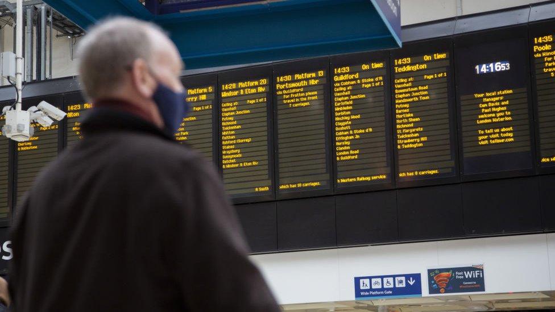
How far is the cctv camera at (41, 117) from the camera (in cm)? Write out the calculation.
Opposite edges: (27, 109), (50, 126)
Real size ≈ 32.0 cm
Size in pixels = √((50 - 27)² + (126 - 109)²) = 29 px
Focal length ≈ 1600 px
Depth = focal length · real size / size in pixels = 1600 · 32.0 / 29 = 1765.5 cm
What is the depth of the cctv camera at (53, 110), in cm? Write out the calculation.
Opposite edges: (38, 103), (64, 118)
Real size ≈ 33.4 cm
Size in pixels = √((64 - 38)² + (118 - 103)²) = 30 px
Depth = focal length · real size / size in pixels = 1600 · 33.4 / 30 = 1781.3 cm
